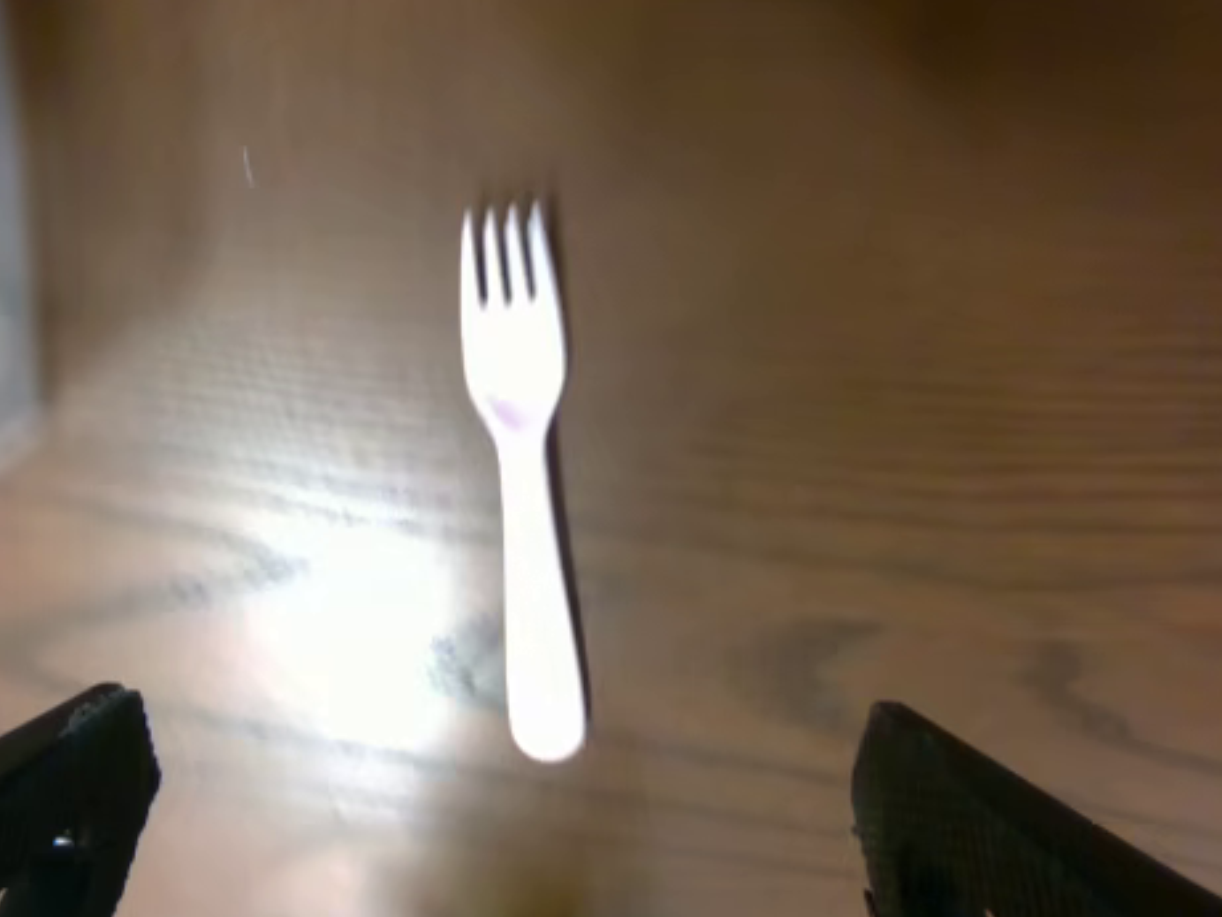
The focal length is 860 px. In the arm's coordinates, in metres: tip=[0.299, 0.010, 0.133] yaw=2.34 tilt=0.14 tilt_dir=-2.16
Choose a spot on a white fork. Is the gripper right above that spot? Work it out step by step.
White fork: at (512, 319)
Spot straight below the gripper: (509, 432)
Error right in the picture ≈ 0.000 m
Error up in the picture ≈ 0.030 m
Picture right, in the arm's axes = (cos(yaw), sin(yaw)) = (cos(2.34), sin(2.34)) = (-0.696, 0.718)
Picture up, in the arm's axes = (-sin(yaw), cos(yaw)) = (-0.718, -0.696)
Move = error right × picture right + error up × picture up = 0.000 × (-0.696, 0.718) + 0.030 × (-0.718, -0.696) = (-0.022, -0.021) m
Target = tip + move = (0.299, 0.010) + (-0.022, -0.021) = (0.277, -0.011) m
Length of the move = √((-0.022)² + (-0.021)²) = 0.030 m
Lined up (within 0.02 m)? 0.030 ≥ 0.02, so no
